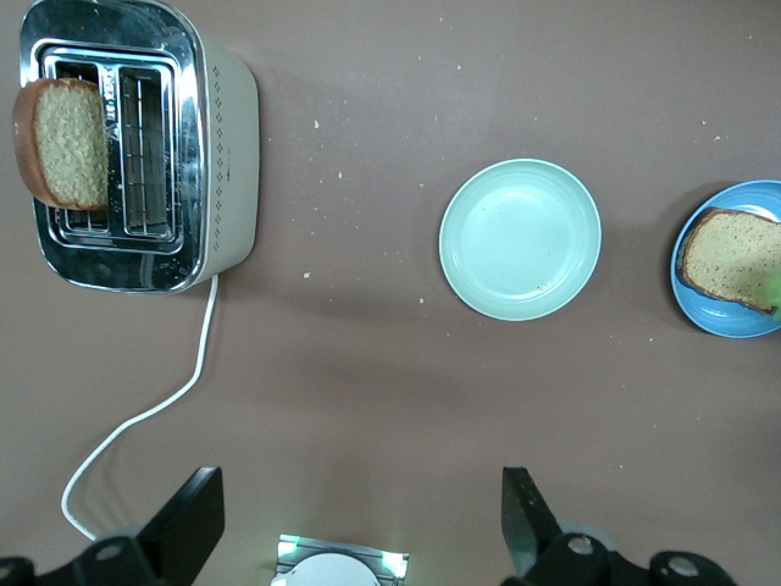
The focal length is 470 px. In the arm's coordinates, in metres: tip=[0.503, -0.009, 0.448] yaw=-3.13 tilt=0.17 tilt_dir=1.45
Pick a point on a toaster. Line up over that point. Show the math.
Toaster: pixel (177, 222)
Spot straight below the gripper: (393, 256)
Gap right in the image ≈ -0.186 m
Gap up in the image ≈ 0.064 m
Image right, in the arm's axes = (cos(yaw), sin(yaw)) = (cos(-3.13), sin(-3.13)) = (-1.000, -0.012)
Image up, in the arm's axes = (-sin(yaw), cos(yaw)) = (0.012, -1.000)
Move = gap right × image right + gap up × image up = -0.186 × (-1.000, -0.012) + 0.064 × (0.012, -1.000) = (0.187, -0.062) m
Goal = tip + move = (0.503, -0.009) + (0.187, -0.062) = (0.690, -0.071) m
Length of the move = √(0.187² + (-0.062)²) = 0.197 m
Lined up before the move (within 0.02 m)? 0.197 ≥ 0.02, so no
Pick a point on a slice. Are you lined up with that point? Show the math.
Slice: pixel (61, 149)
Spot straight below the gripper: (393, 256)
Gap right in the image ≈ -0.262 m
Gap up in the image ≈ 0.127 m
Image right, in the arm's axes = (cos(yaw), sin(yaw)) = (cos(-3.13), sin(-3.13)) = (-1.000, -0.012)
Image up, in the arm's axes = (-sin(yaw), cos(yaw)) = (0.012, -1.000)
Move = gap right × image right + gap up × image up = -0.262 × (-1.000, -0.012) + 0.127 × (0.012, -1.000) = (0.264, -0.124) m
Goal = tip + move = (0.503, -0.009) + (0.264, -0.124) = (0.767, -0.133) m
Length of the move = √(0.264² + (-0.124)²) = 0.292 m
Lined up (within 0.02 m)? 0.292 ≥ 0.02, so no
